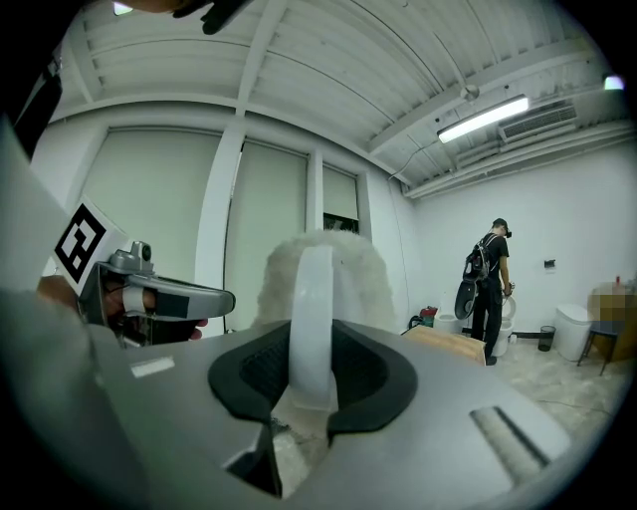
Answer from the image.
the point at x=223, y=240 or the point at x=427, y=287 in front - The point at x=223, y=240.
estimated depth of the point at x=325, y=192 - 1.84 m.
depth to the point at x=426, y=348 - 0.06 m.
range to the point at x=423, y=231 - 2.55 m.
